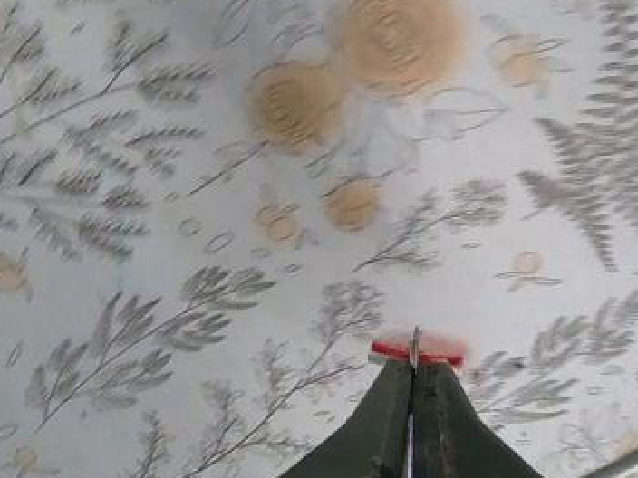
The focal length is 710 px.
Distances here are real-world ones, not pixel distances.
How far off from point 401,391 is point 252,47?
15.3 cm

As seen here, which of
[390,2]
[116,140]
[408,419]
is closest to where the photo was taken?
[408,419]

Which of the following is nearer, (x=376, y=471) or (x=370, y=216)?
(x=376, y=471)

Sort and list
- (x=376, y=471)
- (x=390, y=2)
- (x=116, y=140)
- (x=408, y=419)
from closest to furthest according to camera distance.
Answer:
(x=376, y=471) < (x=408, y=419) < (x=390, y=2) < (x=116, y=140)

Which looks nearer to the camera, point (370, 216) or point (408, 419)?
point (408, 419)

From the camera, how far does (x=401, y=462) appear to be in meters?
0.090

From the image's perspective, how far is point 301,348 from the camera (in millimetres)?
263

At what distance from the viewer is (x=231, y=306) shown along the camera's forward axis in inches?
10.30

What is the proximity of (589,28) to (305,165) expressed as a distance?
0.104 metres

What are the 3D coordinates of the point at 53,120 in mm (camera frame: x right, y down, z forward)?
(-87, -39, 253)

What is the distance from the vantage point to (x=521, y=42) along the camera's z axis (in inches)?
8.89

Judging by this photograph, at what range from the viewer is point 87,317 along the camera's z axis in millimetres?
270

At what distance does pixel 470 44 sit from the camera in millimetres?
228

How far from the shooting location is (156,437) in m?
0.279

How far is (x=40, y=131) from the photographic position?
0.834 ft

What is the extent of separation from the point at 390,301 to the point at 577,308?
0.068 metres

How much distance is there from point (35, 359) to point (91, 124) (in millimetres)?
92

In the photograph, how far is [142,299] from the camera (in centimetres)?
26.5

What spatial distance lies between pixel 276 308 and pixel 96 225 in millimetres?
68

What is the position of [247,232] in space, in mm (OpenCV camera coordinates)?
(-24, -2, 254)

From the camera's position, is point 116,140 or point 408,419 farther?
point 116,140

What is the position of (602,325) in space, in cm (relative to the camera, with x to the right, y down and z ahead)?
(10.4, 3.1, 24.6)

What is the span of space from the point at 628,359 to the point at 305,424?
0.410ft
